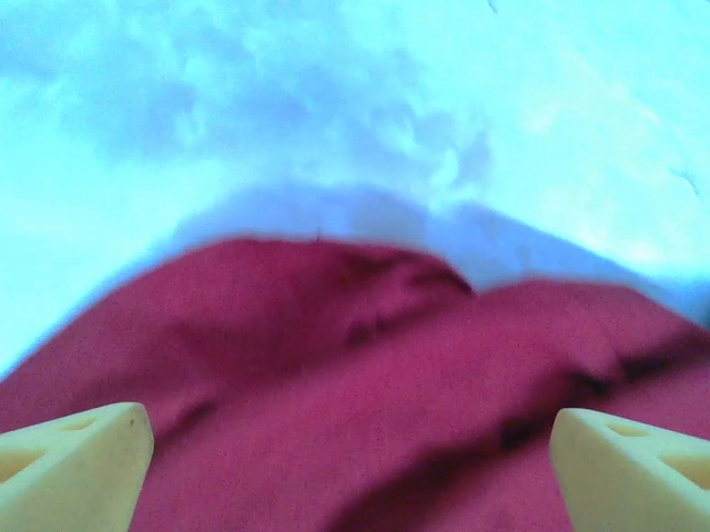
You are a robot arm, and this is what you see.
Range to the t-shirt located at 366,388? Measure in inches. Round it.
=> 7 inches
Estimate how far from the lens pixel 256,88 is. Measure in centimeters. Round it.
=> 20 centimeters
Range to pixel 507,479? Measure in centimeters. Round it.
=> 18 centimeters
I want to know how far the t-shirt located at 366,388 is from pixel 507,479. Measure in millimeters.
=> 70 millimeters
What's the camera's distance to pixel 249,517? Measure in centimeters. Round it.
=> 17 centimeters
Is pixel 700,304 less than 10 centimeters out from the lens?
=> No
